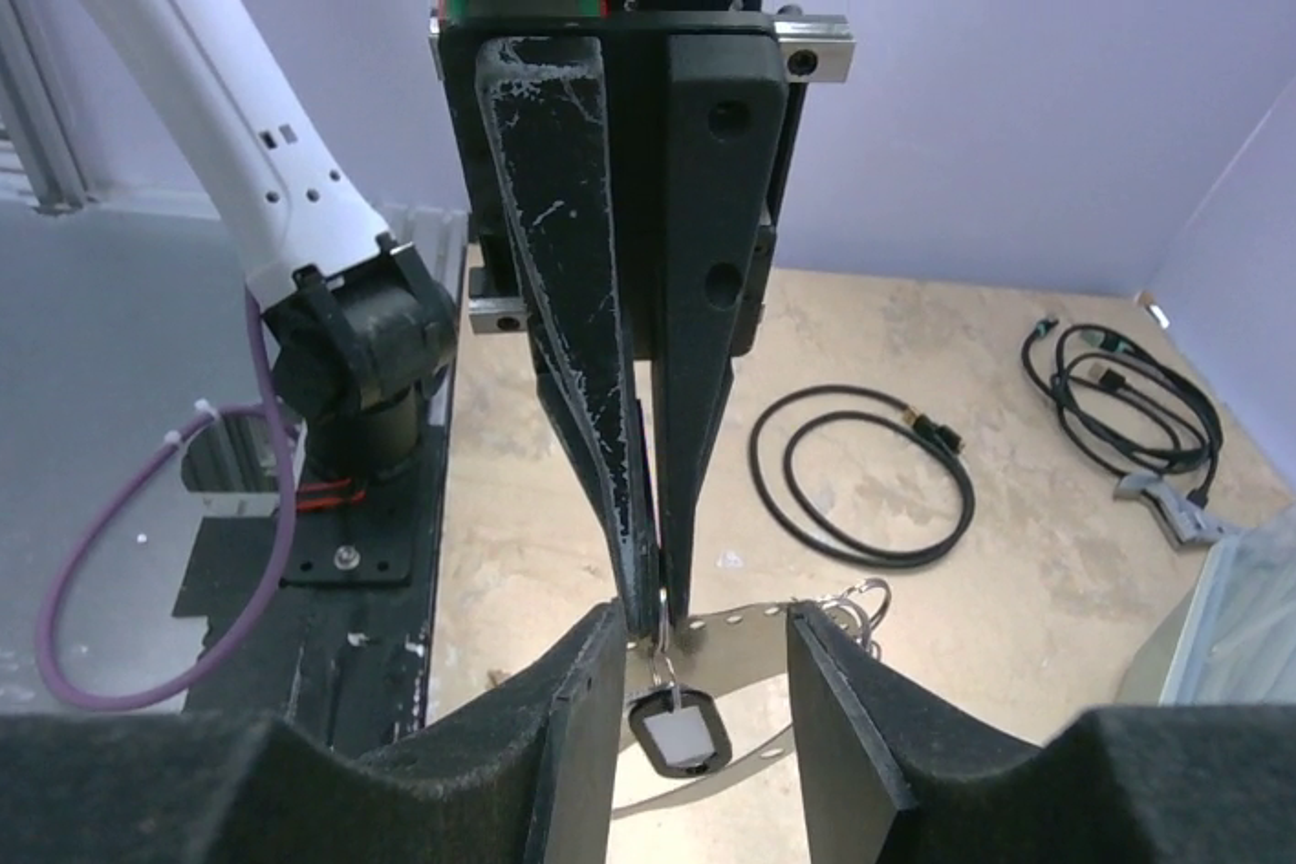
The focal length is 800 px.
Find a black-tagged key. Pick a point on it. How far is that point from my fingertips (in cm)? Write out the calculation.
Where the fingertips would meet: pixel (707, 590), depth ≈ 14.8 cm
Black-tagged key: pixel (683, 740), depth ≈ 19.3 cm
Ahead = object depth − fingertip depth = 19.3 − 14.8 = 4.5 cm
Right of the fingertips ≈ -0.6 cm
Down from the fingertips ≈ 4.5 cm
Distance = √(ahead² + right² + down²) = √(4.5² + (-0.6)² + 4.5²) = 6.4 cm
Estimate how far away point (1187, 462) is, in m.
0.672
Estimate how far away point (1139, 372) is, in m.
0.770
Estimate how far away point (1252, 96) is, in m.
0.749
